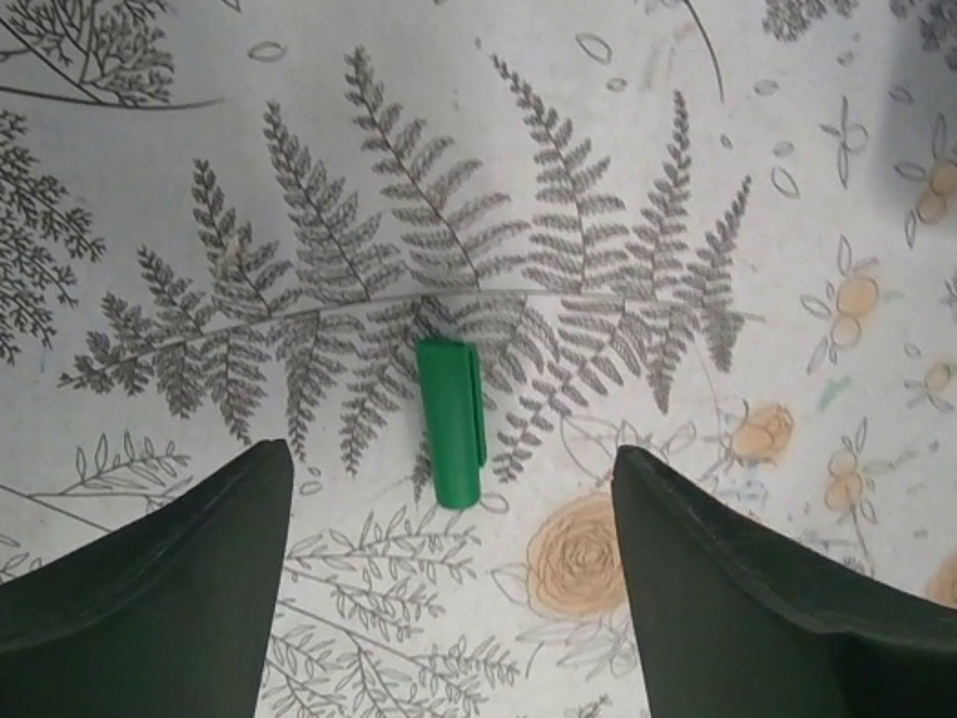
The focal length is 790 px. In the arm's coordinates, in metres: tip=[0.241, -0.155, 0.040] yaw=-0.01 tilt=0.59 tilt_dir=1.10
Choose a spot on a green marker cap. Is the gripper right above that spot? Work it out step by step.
Green marker cap: pixel (449, 359)
Going straight down, the gripper lands at: (422, 408)
Error right in the picture ≈ 0.006 m
Error up in the picture ≈ 0.012 m
Picture right, in the arm's axes = (cos(yaw), sin(yaw)) = (cos(-0.01), sin(-0.01)) = (1.000, -0.010)
Picture up, in the arm's axes = (-sin(yaw), cos(yaw)) = (0.010, 1.000)
Move = error right × picture right + error up × picture up = 0.006 × (1.000, -0.010) + 0.012 × (0.010, 1.000) = (0.006, 0.012) m
Target = tip + move = (0.241, -0.155) + (0.006, 0.012) = (0.247, -0.143) m
Distance to move = √(0.006² + 0.012²) = 0.013 m
Lined up (within 0.02 m)? 0.013 < 0.02, so yes
